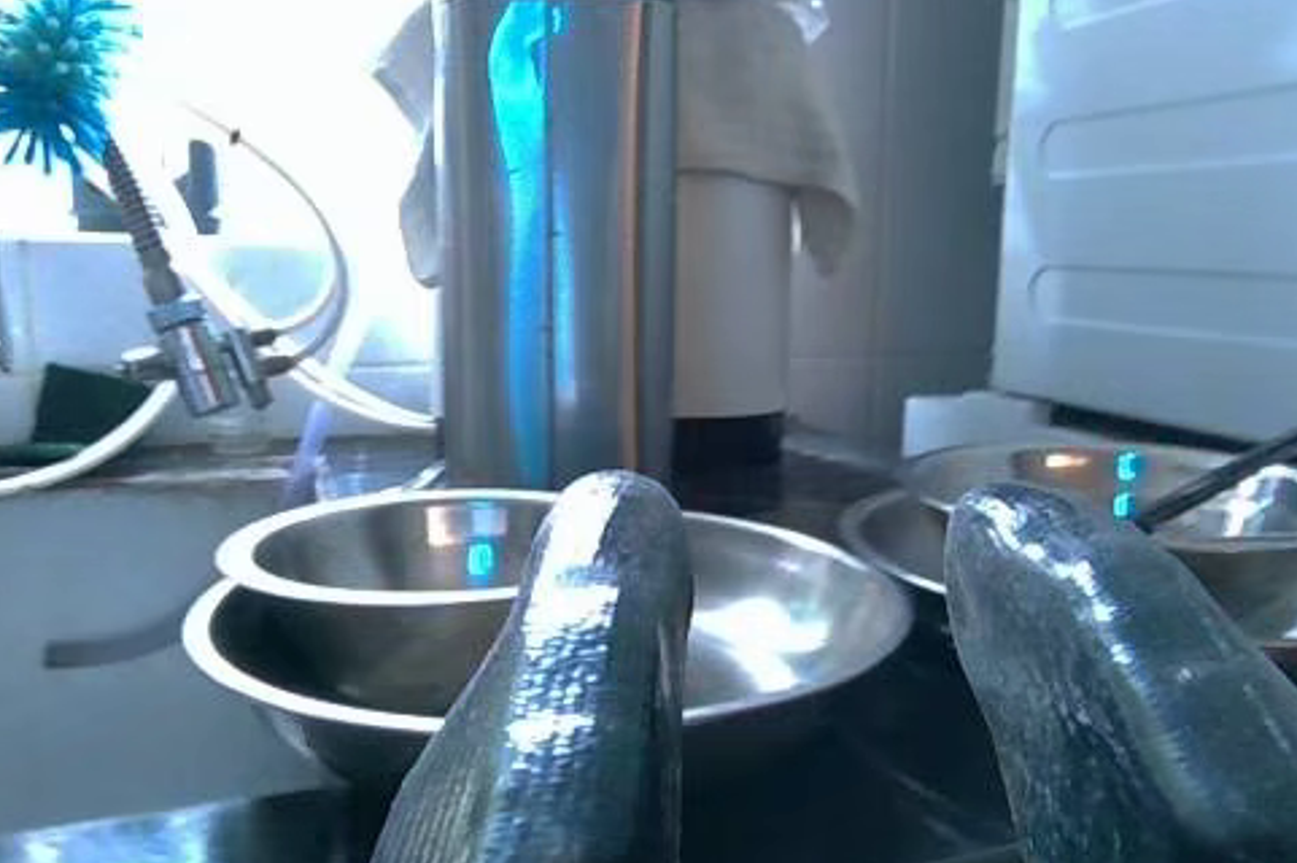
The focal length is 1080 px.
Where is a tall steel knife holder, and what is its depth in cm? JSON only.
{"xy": [551, 82], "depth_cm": 47.5}
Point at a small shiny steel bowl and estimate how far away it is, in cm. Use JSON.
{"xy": [1263, 581], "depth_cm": 31.1}
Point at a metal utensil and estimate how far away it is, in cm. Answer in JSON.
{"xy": [1163, 513], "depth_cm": 37.1}
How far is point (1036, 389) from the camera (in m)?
0.668
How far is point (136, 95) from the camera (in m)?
0.487
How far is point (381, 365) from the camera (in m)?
0.664
